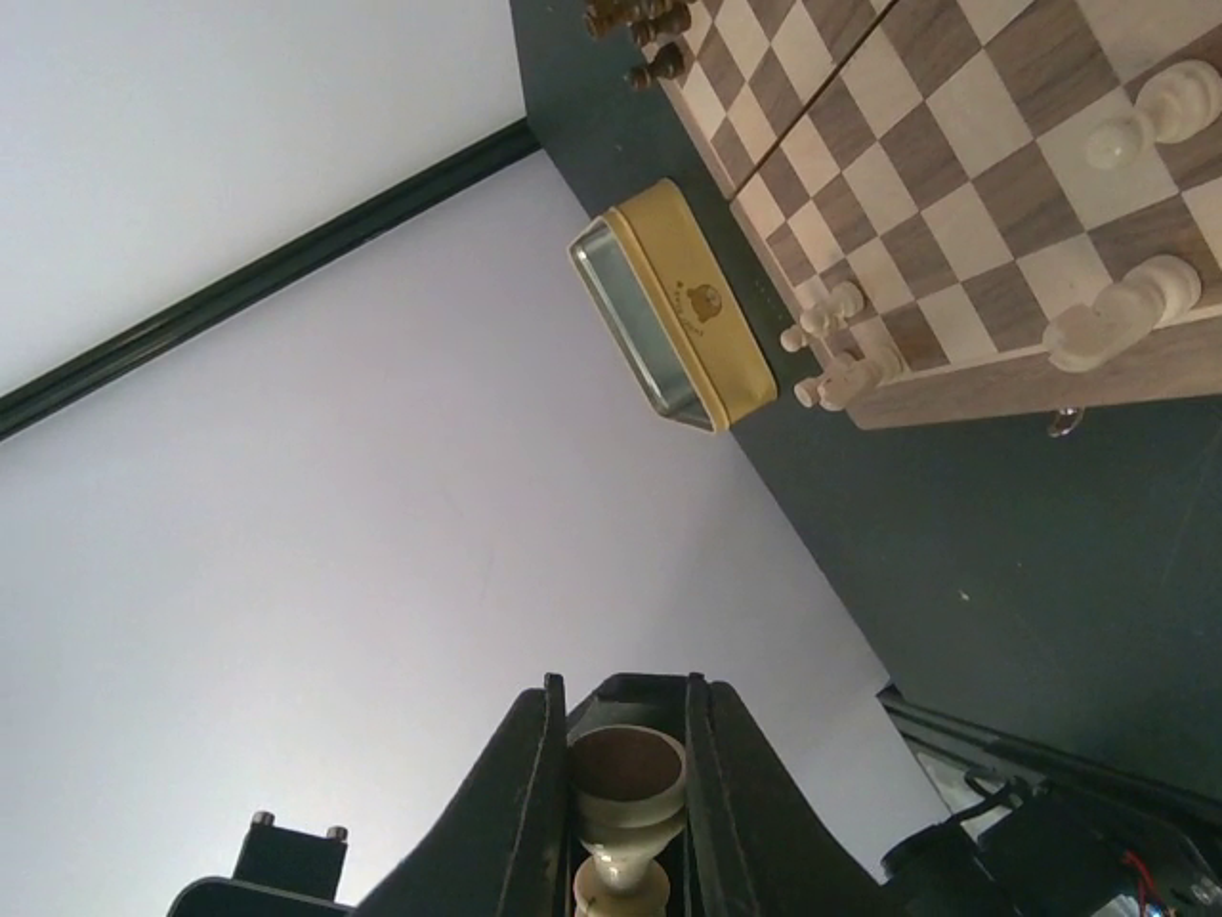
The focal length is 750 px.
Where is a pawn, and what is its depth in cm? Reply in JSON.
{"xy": [669, 65], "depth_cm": 36.5}
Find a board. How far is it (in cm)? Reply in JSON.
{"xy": [930, 182], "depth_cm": 25.6}
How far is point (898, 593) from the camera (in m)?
0.565
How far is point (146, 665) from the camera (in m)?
0.768
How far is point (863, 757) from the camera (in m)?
0.755
